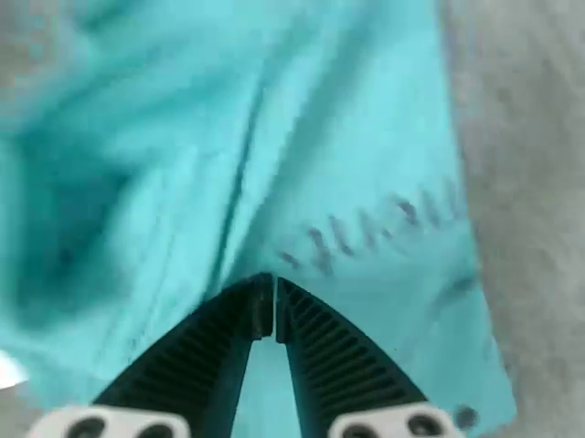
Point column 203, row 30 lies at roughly 113 mm from the camera.
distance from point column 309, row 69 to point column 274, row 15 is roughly 17 mm
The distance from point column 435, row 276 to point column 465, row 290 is 13 mm.
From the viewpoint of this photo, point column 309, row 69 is 117 mm away.
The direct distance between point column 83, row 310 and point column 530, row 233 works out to 154 mm.
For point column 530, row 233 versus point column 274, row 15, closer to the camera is point column 274, row 15.
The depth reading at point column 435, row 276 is 138 mm.
